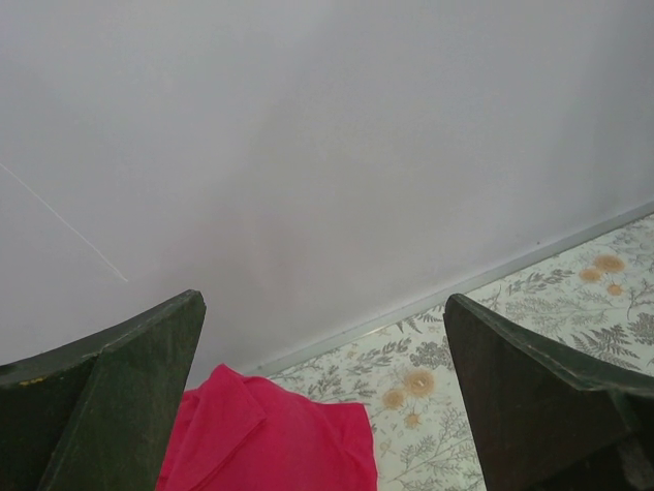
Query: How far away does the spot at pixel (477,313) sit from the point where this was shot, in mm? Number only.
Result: 120
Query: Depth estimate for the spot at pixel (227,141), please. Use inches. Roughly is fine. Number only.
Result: 17
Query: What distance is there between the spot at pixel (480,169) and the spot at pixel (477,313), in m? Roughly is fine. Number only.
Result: 0.48
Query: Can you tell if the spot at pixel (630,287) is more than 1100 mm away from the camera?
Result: Nope.
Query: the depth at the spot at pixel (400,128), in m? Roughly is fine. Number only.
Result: 0.48
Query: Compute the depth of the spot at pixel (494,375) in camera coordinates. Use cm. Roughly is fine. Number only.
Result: 11
